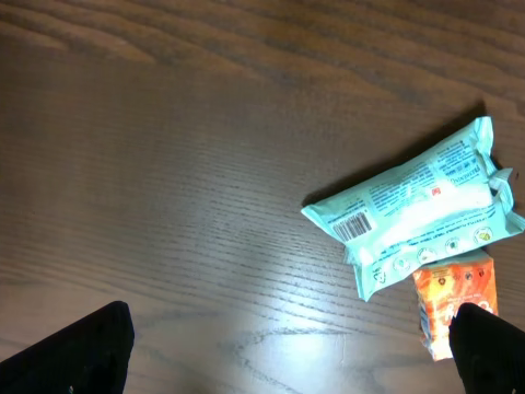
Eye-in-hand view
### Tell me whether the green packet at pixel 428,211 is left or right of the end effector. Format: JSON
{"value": "right"}

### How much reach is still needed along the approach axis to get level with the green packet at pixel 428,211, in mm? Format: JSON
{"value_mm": 131}

